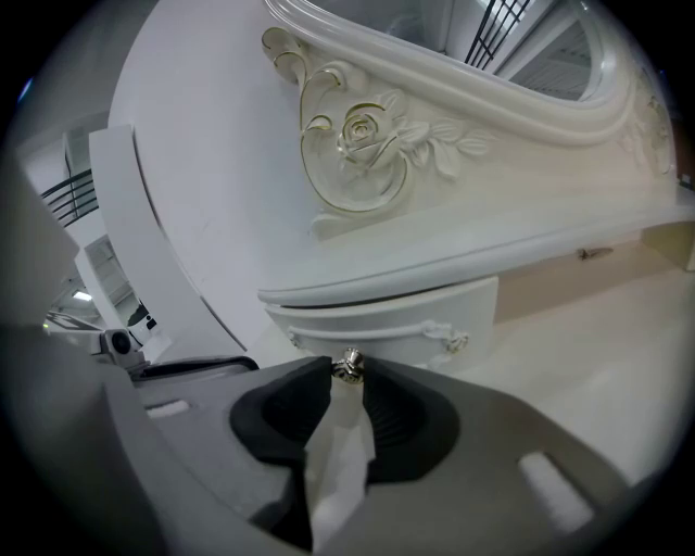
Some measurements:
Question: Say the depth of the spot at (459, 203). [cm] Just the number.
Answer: 15.0

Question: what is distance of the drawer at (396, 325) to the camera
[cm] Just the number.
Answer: 9.7

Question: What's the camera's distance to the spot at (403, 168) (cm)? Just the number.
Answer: 14.7

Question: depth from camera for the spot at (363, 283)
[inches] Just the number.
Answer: 3.2

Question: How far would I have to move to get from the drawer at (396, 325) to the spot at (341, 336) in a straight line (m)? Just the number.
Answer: 0.038

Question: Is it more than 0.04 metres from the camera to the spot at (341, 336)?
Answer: yes

